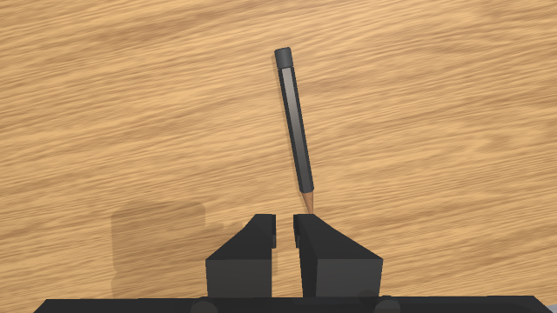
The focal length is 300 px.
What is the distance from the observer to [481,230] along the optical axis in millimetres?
241

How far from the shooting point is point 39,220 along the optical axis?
0.230 meters

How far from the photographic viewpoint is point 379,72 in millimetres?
205

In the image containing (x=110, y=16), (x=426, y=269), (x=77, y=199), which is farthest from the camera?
(x=426, y=269)

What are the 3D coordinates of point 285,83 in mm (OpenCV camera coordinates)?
(5, -47, 195)

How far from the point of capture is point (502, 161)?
22.5 centimetres

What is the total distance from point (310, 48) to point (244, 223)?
0.138 m

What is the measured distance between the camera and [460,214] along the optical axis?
237 mm

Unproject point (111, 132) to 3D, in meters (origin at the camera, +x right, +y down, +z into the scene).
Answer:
(-0.118, -0.017, 0.212)

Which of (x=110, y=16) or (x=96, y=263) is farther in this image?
(x=96, y=263)

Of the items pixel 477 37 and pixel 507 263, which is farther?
pixel 507 263

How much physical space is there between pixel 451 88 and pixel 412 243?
123mm

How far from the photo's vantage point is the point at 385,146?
0.720 ft

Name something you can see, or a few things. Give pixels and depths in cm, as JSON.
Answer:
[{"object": "pencil", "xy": [295, 124], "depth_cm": 20.3}]

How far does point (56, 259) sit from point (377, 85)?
28.1cm

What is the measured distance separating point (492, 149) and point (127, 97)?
0.867ft

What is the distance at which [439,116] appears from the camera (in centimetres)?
21.4

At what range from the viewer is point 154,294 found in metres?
0.252
